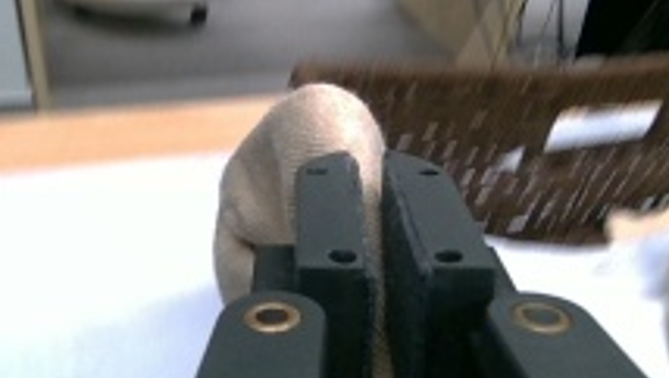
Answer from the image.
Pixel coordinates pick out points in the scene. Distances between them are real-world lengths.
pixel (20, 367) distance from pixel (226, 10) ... 1906 millimetres
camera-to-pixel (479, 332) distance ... 77 millimetres
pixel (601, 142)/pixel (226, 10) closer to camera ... pixel (601, 142)
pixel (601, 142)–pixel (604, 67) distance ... 45 millimetres
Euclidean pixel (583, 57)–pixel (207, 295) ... 1631 millimetres
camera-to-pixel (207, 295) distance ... 350 millimetres
